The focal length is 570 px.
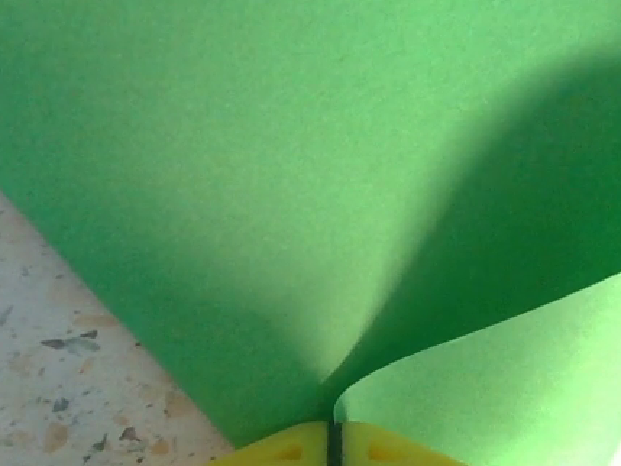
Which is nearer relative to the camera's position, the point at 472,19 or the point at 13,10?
the point at 13,10

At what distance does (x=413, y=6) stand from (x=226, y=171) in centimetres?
3.6

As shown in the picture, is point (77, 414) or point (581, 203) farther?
point (581, 203)

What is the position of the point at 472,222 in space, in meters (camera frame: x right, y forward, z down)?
(0.027, 0.093, -0.002)

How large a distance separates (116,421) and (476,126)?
0.070 m

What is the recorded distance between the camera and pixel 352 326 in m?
0.088

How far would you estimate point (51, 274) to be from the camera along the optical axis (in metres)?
0.072

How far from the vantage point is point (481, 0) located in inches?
3.31

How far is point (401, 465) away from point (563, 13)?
0.073 metres

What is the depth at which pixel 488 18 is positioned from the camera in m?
0.085

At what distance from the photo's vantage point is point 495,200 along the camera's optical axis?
0.306ft

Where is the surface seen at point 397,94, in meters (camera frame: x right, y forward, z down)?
(0.013, 0.083, -0.020)

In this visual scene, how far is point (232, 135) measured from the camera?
0.247 ft

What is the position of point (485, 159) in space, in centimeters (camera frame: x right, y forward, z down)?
(2.8, 9.1, -1.2)

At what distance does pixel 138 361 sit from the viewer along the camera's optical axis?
7.9 cm

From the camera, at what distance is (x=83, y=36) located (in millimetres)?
66

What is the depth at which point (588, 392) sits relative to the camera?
4.43 inches

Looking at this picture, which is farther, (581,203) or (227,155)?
(581,203)

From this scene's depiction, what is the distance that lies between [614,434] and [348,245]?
83 millimetres

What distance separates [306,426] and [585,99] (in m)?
0.071
